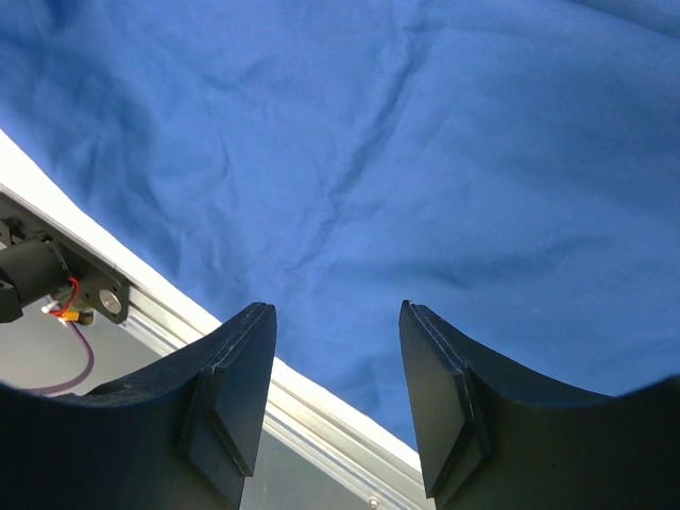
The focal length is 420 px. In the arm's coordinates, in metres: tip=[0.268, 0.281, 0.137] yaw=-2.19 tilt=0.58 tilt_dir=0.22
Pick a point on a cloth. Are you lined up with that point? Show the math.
Cloth: at (425, 159)
Spot straight below the gripper: (424, 196)
Error right in the image ≈ -0.001 m
Error up in the image ≈ 0.022 m
Image right, in the arm's axes = (cos(yaw), sin(yaw)) = (cos(-2.19), sin(-2.19)) = (-0.580, -0.814)
Image up, in the arm's axes = (-sin(yaw), cos(yaw)) = (0.814, -0.580)
Move = error right × image right + error up × image up = -0.001 × (-0.580, -0.814) + 0.022 × (0.814, -0.580) = (0.018, -0.012) m
New position = tip + move = (0.268, 0.281) + (0.018, -0.012) = (0.286, 0.269) m
Length of the move = √(0.018² + (-0.012)²) = 0.022 m
Lined up (within 0.02 m)? 0.022 ≥ 0.02, so no
